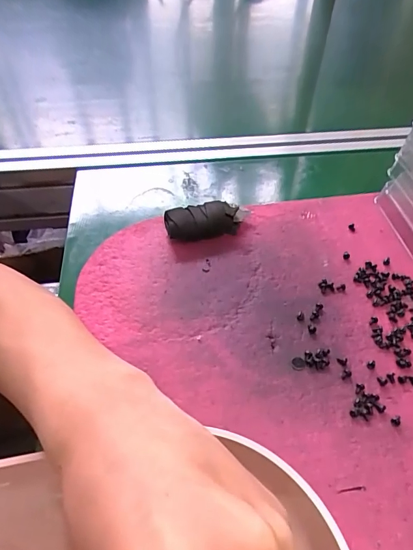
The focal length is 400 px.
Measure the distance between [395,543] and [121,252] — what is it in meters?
0.253

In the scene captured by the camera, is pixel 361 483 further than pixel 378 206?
No

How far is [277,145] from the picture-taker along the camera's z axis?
451mm

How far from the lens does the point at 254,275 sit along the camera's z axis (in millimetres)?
305

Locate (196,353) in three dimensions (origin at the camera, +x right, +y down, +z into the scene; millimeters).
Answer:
(-7, 51, 262)

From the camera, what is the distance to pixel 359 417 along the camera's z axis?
23.7 cm

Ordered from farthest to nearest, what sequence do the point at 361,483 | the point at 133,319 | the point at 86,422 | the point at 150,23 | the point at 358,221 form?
the point at 150,23, the point at 358,221, the point at 133,319, the point at 361,483, the point at 86,422

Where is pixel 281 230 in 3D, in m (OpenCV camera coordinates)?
(0.063, -0.038, 0.340)

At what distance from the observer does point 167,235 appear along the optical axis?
0.326 meters

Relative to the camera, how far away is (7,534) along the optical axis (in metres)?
0.194

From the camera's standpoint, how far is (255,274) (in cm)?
30.5

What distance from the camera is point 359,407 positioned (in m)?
0.240

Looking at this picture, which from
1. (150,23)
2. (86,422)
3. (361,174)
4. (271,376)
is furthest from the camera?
(150,23)

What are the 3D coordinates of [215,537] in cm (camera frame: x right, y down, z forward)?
(0.2, 6.9, 10.6)

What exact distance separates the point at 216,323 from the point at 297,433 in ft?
0.287

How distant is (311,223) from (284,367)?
14.4 centimetres

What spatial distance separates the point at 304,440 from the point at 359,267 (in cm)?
14.4

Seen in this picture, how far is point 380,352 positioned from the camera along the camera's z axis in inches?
10.48

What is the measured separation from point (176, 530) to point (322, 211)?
30.4 cm

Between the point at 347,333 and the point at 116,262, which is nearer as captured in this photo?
the point at 347,333

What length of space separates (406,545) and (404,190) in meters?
0.269

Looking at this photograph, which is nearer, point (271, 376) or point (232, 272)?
point (271, 376)

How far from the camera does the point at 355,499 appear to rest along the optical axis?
0.687 ft
